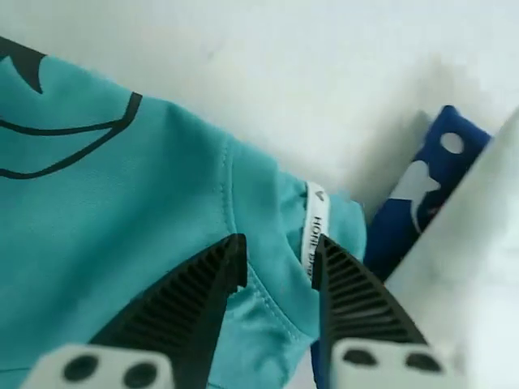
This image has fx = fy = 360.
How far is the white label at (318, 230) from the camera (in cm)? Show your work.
Actual size ~ 1.1 cm
Edges: (304, 230), (328, 231)
Apparent size = sqrt((328 - 304)**2 + (231 - 230)**2) = 24 px
Distance = focal length * actual size / apparent size = 360 * 1.1 / 24 = 16.5 cm
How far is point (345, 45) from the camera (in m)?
0.182
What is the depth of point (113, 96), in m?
0.152
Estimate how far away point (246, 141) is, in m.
0.175
